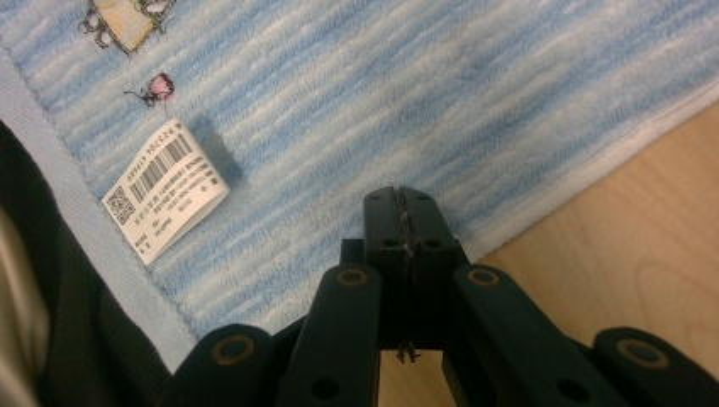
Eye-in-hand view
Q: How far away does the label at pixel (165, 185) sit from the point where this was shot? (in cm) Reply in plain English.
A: The label at pixel (165, 185) lies at roughly 13.5 centimeters from the camera.
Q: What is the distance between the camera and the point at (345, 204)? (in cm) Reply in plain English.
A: The distance between the lens and the point at (345, 204) is 13.8 centimeters.
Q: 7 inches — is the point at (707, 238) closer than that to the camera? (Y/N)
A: Y
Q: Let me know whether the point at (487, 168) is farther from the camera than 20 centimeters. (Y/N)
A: N
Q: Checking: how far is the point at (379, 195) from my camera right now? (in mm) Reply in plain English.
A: The range from the camera to the point at (379, 195) is 106 millimeters.
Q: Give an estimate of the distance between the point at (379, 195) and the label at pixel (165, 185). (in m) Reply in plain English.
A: A string stretched from the point at (379, 195) to the label at pixel (165, 185) would measure 0.082 meters.
